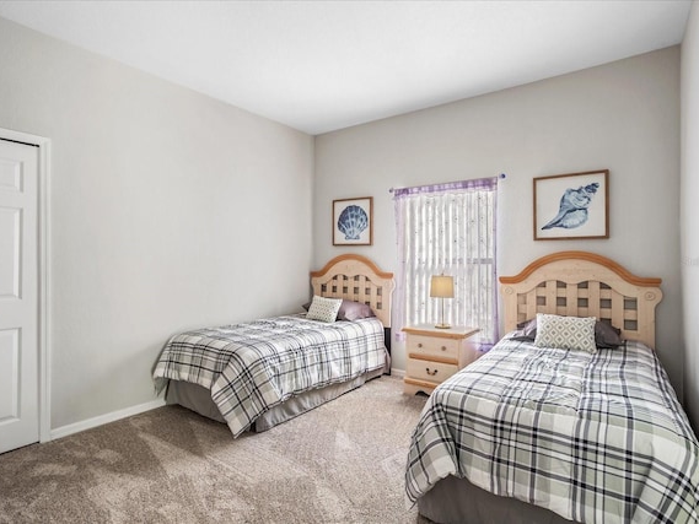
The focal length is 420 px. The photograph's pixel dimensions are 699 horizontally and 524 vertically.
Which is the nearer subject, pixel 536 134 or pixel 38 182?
pixel 38 182

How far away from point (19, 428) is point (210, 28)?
2.87 meters

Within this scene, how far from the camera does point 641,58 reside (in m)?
3.15

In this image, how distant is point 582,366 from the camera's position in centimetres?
245

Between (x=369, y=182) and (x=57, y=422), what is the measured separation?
11.3ft

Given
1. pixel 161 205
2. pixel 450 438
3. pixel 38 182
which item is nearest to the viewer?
pixel 450 438

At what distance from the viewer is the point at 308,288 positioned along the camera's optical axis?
4.99 metres

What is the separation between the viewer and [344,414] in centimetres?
326

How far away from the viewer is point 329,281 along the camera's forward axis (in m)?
4.81

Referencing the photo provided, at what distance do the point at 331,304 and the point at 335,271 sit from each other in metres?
0.62

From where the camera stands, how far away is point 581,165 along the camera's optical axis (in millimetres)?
3382

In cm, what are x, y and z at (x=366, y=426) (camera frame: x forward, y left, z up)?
(303, -12, -119)

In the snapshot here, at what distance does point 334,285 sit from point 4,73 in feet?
10.9

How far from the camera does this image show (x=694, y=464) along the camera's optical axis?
4.89 feet

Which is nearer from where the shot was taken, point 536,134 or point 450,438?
point 450,438

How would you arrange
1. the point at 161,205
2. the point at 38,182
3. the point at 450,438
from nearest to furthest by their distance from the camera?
1. the point at 450,438
2. the point at 38,182
3. the point at 161,205

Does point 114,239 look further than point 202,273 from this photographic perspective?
No

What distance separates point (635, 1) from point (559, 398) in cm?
235

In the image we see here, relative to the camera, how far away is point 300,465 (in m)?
2.45

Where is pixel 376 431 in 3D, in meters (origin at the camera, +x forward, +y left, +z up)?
(2.95, -0.19, -1.19)

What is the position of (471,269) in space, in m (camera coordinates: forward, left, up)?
(3.91, -1.12, -0.07)

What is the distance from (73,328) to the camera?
288 cm

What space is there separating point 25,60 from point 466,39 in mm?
2908
